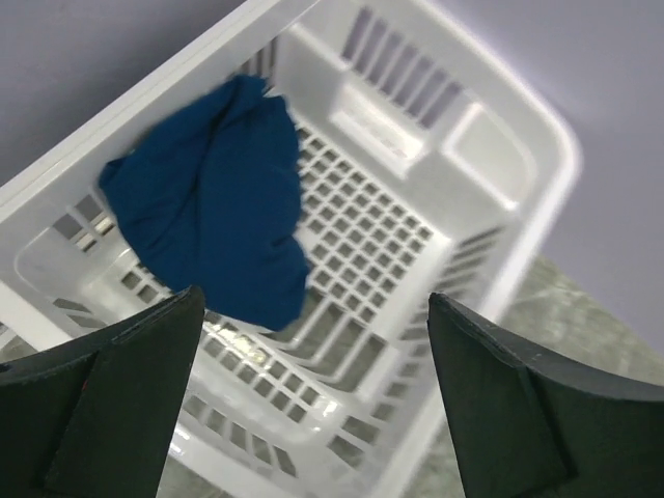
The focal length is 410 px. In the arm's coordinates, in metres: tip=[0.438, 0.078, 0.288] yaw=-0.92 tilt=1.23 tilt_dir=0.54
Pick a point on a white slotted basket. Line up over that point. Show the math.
White slotted basket: pixel (439, 168)
Where the gripper would land: (246, 354)
Gap right in the image ≈ 0.170 m
Gap up in the image ≈ 0.181 m
Image right, in the arm's axes = (cos(yaw), sin(yaw)) = (cos(-0.92), sin(-0.92)) = (0.606, -0.796)
Image up, in the arm's axes = (-sin(yaw), cos(yaw)) = (0.796, 0.606)
Move = gap right × image right + gap up × image up = 0.170 × (0.606, -0.796) + 0.181 × (0.796, 0.606) = (0.247, -0.026) m
Target = tip + move = (0.438, 0.078) + (0.247, -0.026) = (0.685, 0.052) m
Length of the move = √(0.247² + (-0.026)²) = 0.248 m
Lined up to begin with (within 0.02 m)? 0.248 ≥ 0.02, so no
